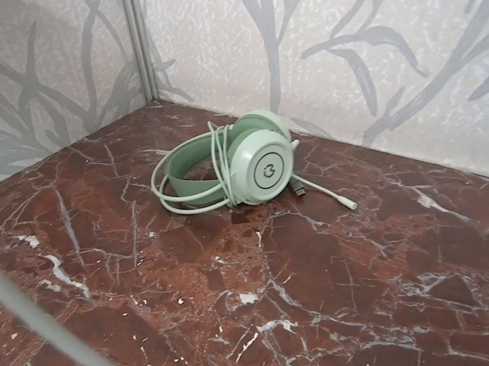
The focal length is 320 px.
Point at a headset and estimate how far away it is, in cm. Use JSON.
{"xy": [251, 147], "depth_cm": 43.3}
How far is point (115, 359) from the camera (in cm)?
32.9
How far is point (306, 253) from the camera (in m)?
0.408
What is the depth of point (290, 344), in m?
0.321
